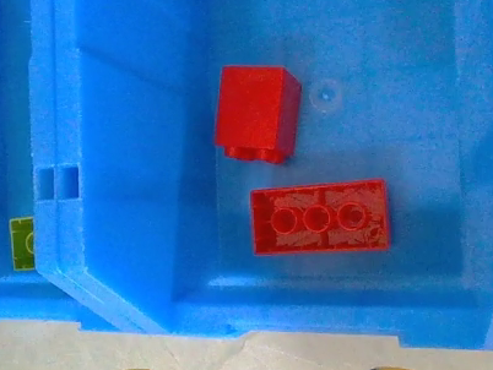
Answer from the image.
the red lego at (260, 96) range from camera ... 9 in.
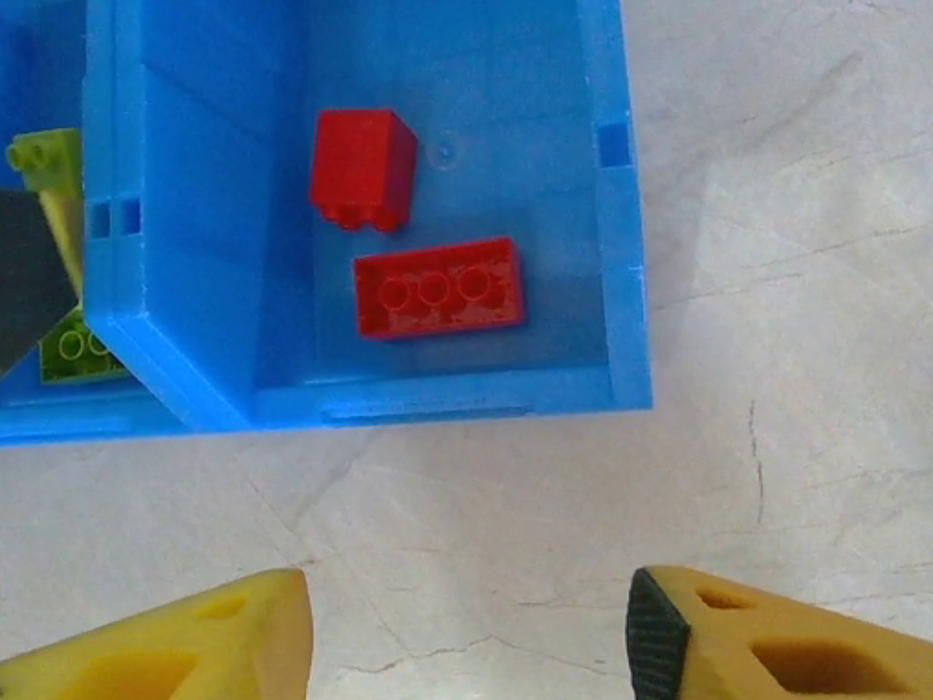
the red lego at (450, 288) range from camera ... 11 in.
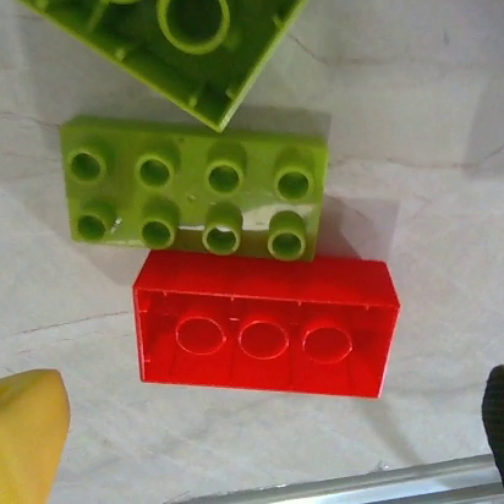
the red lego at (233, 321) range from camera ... 5 in.
